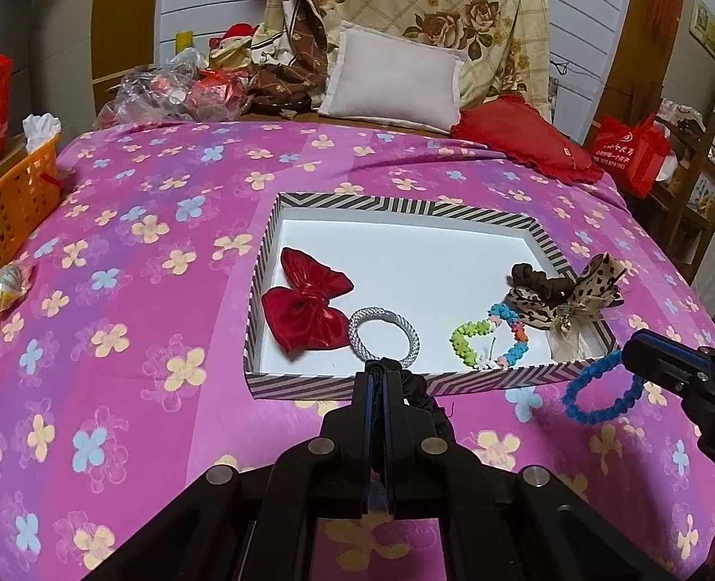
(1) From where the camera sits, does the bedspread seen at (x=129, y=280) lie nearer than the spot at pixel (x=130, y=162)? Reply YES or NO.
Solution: YES
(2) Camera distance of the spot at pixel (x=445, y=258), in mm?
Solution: Approximately 351 millimeters.
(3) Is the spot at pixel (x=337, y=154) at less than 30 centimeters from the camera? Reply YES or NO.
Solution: NO
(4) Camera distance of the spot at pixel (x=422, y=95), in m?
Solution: About 0.805 meters.
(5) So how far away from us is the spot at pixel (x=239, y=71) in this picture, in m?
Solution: The spot at pixel (x=239, y=71) sits about 0.766 meters away.
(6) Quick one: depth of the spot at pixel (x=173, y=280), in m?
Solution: The spot at pixel (x=173, y=280) sits about 0.286 meters away.
